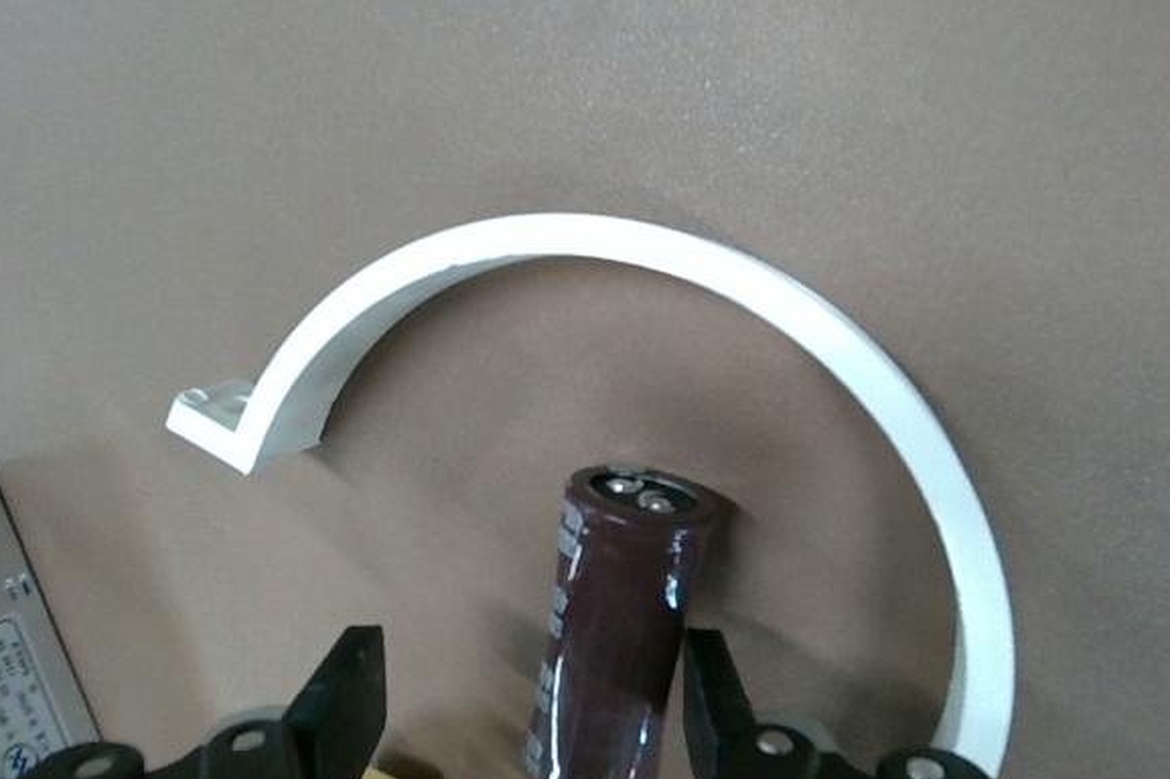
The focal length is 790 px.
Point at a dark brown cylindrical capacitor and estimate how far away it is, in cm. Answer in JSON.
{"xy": [635, 526], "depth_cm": 13.8}
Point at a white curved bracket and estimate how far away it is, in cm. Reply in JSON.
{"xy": [246, 425], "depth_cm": 16.8}
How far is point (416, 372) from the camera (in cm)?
18.0
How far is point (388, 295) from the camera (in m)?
0.155
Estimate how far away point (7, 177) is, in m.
0.214
